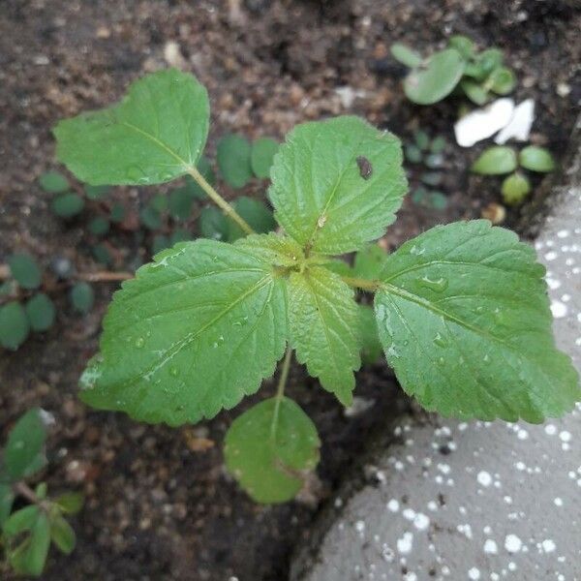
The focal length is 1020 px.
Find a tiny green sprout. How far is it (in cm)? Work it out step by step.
Pixel: (306, 289)
Endpoints: (58, 157), (577, 378)
Size in the image = sqrt((577 - 58)^2 + (378 - 157)^2) = 564 px
Real size: about 11.1 cm
Distance from the camera = focal length * real size / size in the image = 1020 * 11.1 / 564 = 20.1 cm
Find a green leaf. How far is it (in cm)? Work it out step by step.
Pixel: (191, 334)
Endpoints: (94, 406), (274, 270)
Size in the image = sqrt((274 - 94)^2 + (406 - 270)^2) = 226 px
Real size: about 4.3 cm
Distance from the camera = focal length * real size / size in the image = 1020 * 4.3 / 226 = 19.4 cm
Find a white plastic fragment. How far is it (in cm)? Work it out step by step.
Pixel: (483, 122)
Endpoints: (456, 139), (513, 104)
Size in the image = sqrt((513 - 456)^2 + (139 - 104)^2) = 67 px
Real size: about 1.9 cm
Distance from the camera = focal length * real size / size in the image = 1020 * 1.9 / 67 = 28.9 cm
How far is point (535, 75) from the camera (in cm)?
29.3
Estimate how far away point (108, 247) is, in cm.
26.9
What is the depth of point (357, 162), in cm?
20.8
